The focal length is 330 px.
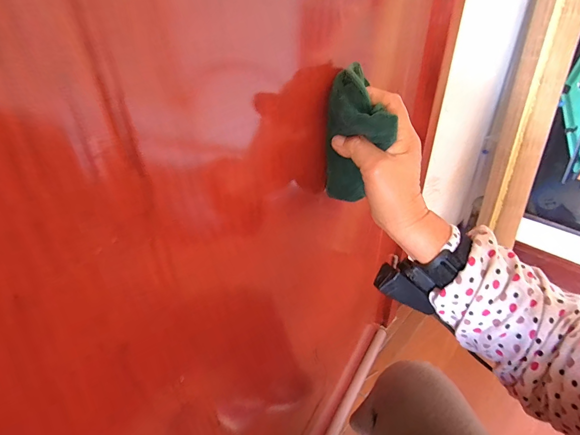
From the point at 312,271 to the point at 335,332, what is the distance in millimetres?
205

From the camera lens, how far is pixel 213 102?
206.7cm

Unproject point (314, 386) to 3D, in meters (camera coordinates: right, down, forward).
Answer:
(0.068, 0.454, 0.874)

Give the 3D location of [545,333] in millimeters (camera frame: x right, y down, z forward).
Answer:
(228, 104, 272)

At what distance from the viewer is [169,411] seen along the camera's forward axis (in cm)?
71.6

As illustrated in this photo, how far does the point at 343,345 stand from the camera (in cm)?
97.5

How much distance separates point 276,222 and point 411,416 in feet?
2.362

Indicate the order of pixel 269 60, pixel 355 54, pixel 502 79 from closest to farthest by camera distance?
pixel 502 79, pixel 355 54, pixel 269 60

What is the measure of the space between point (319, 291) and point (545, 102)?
0.911m

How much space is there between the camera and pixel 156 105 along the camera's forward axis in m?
2.020

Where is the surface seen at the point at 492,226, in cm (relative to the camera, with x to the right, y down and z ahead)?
(71.7, 3.2, 109.7)

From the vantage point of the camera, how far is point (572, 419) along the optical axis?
0.827ft

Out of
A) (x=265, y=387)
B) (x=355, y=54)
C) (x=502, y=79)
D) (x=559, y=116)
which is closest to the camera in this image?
(x=265, y=387)

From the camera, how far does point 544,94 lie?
3.058ft

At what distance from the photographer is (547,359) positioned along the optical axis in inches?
10.66

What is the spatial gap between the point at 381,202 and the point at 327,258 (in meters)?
0.809

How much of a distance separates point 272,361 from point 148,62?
5.961 feet

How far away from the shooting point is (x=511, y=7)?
3.213 feet

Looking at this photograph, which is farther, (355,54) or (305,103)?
(355,54)

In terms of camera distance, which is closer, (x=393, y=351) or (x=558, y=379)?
(x=558, y=379)

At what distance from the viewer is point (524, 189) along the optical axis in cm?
100.7

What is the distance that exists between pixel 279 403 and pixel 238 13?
1.890m

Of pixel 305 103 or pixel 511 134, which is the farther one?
pixel 511 134
